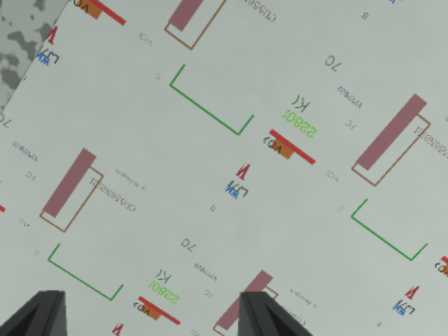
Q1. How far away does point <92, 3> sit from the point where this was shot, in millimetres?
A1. It's 168 millimetres away.

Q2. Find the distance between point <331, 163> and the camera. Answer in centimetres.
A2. Approximately 18.6 centimetres.

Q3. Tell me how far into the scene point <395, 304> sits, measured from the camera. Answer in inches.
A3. Looks like 7.9 inches.

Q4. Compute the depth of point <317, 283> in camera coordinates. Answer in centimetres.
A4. Somewhere near 19.7 centimetres.

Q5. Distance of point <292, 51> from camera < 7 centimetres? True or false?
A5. False.

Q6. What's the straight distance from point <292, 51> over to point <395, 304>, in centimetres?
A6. Estimated: 9.7 centimetres.

